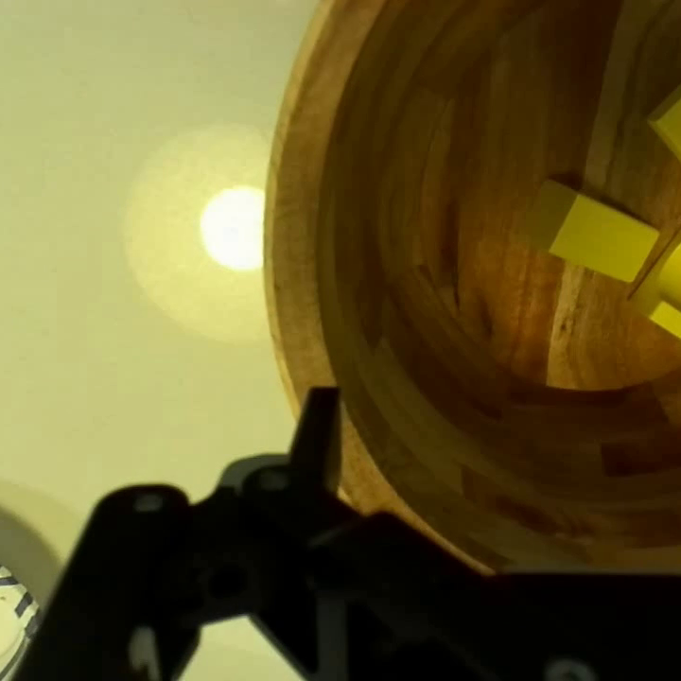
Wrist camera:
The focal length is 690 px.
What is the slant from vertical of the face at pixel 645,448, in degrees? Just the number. 27
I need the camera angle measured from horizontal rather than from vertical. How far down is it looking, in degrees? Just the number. 70
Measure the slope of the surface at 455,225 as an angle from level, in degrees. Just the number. 10
